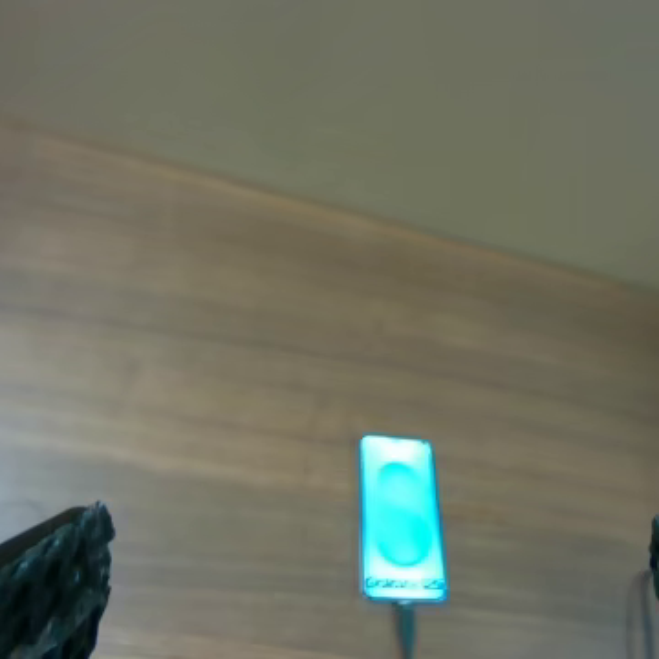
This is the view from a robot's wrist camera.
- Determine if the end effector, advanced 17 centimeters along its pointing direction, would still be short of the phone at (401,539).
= yes
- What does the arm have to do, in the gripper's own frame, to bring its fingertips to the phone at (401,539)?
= right: 0.7 centimeters / down: 30.5 centimeters / forward: 30.1 centimeters
